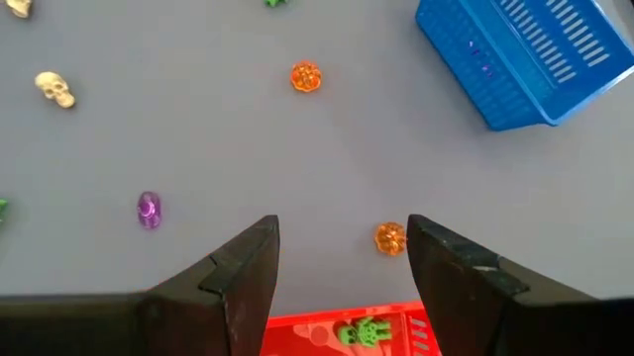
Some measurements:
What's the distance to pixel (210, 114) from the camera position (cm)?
23.7
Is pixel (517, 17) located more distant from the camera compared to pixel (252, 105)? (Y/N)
Y.
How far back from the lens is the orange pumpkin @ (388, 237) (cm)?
23.2
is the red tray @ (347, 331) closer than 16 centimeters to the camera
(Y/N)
N.
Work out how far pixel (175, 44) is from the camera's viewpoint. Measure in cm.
24.5
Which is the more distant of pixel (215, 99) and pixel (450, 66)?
pixel (450, 66)
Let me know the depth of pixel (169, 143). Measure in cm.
22.6
